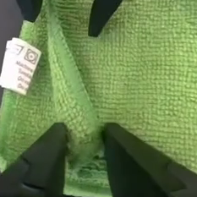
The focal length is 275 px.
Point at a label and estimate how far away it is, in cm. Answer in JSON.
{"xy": [19, 67], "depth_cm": 11.8}
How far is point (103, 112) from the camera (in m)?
0.11
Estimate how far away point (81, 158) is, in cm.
10.6
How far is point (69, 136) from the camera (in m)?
0.11
